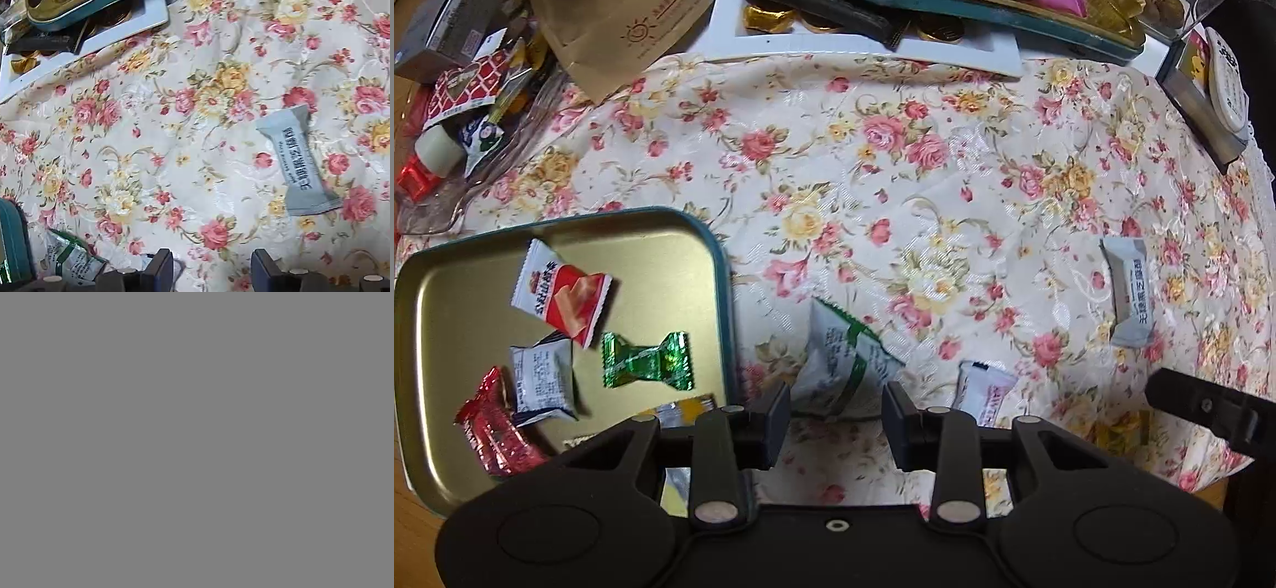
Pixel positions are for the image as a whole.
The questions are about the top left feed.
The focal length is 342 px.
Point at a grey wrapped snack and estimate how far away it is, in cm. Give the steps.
Location: (298, 167)
Endpoints: (278, 110), (317, 215)
Size in pixels = √((317 − 278)² + (215 − 110)²) = 112 px
Actual size ≈ 8.1 cm
Depth = focal length × actual size ÷ size in pixels = 342 × 8.1 ÷ 112 = 24.7 cm
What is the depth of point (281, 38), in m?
0.264
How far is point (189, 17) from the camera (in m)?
0.285
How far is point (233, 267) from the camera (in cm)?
24.6
